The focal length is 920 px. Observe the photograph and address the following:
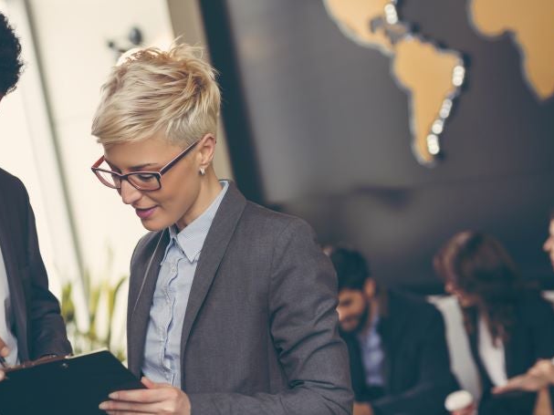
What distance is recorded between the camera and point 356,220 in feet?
15.2

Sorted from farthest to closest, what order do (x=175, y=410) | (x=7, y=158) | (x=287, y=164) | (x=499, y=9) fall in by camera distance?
(x=7, y=158)
(x=287, y=164)
(x=499, y=9)
(x=175, y=410)

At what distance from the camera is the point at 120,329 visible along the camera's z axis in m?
5.68

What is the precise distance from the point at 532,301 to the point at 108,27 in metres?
2.90

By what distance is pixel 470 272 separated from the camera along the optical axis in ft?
13.8

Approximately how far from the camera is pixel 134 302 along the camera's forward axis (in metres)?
2.00

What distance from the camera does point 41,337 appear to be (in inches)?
91.2

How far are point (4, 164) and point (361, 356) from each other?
9.08 feet

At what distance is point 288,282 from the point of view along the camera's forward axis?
174 cm

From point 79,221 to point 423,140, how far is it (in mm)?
2579

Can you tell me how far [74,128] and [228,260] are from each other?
4.23 m

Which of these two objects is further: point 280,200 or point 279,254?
point 280,200

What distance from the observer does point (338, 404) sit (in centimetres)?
173

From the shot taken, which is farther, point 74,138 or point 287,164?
point 74,138

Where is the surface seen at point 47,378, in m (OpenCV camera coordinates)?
(-0.40, 0.30, 1.62)

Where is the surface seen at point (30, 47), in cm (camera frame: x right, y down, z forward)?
(-155, -100, 578)

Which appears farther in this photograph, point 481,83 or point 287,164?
point 287,164

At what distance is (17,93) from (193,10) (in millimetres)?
1610

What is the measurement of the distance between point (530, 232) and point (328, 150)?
1.13 meters

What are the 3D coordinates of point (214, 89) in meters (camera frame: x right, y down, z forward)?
(-0.12, -0.24, 1.85)

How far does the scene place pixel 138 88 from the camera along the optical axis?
1745 millimetres

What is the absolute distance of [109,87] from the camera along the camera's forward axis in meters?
1.81

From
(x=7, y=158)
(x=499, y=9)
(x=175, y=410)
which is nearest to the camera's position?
(x=175, y=410)
